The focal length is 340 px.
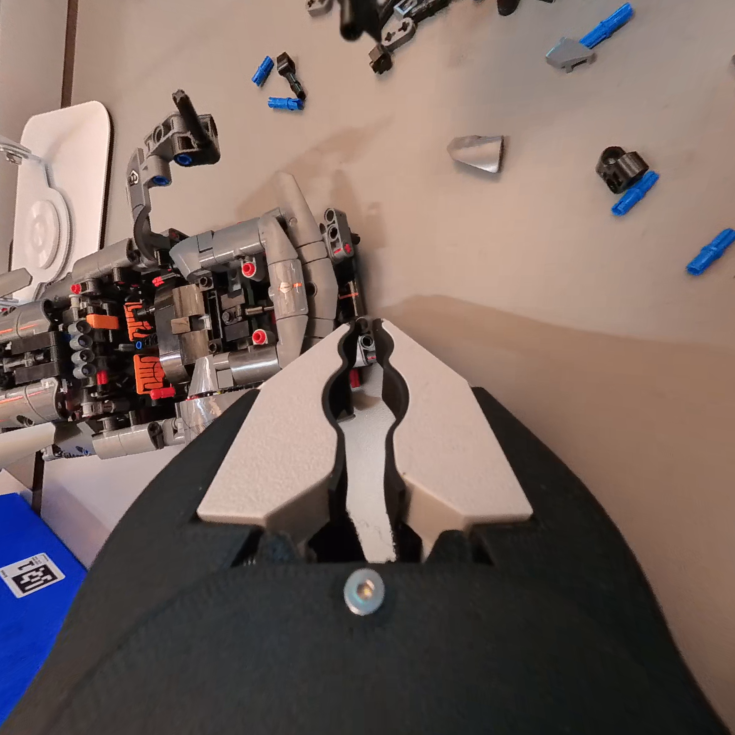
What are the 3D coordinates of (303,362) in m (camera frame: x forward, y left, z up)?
(0.106, 0.020, 0.002)

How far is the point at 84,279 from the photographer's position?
0.197 metres

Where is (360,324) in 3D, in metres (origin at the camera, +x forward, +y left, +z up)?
(0.152, 0.003, 0.021)

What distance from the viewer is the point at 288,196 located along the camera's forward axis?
5.78 inches

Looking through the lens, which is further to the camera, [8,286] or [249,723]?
[8,286]

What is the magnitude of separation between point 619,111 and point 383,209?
0.097 meters

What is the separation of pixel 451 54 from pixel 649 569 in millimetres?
224

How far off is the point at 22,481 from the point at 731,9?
1.959 ft

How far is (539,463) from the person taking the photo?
0.074m

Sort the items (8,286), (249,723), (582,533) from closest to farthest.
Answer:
(249,723) < (582,533) < (8,286)

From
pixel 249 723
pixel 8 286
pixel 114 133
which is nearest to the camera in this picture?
pixel 249 723

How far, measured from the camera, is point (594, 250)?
0.414 feet

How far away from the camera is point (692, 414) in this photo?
0.116 meters

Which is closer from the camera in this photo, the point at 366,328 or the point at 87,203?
the point at 366,328

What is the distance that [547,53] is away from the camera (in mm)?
127

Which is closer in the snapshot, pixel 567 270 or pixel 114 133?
pixel 567 270

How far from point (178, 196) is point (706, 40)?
0.909ft

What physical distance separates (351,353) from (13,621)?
0.334 m

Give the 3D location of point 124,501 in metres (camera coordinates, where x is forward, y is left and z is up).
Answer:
(0.274, 0.197, -0.107)

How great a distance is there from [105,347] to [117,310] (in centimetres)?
2.5

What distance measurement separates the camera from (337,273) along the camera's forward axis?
167 millimetres

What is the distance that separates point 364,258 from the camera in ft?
0.558

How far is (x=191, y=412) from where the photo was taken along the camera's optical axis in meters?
0.163
